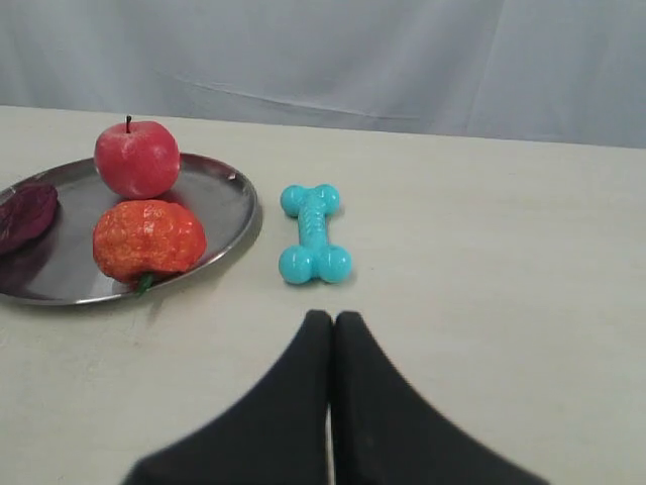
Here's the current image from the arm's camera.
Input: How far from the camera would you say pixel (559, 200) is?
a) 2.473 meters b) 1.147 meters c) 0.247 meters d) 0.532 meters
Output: d
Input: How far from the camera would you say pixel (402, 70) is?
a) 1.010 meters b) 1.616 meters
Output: a
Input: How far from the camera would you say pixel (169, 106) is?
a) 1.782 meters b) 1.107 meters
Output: b
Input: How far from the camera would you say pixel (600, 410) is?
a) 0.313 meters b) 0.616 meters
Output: a
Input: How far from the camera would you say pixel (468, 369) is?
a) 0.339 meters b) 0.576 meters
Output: a
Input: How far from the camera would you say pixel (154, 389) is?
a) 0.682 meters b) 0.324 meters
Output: b
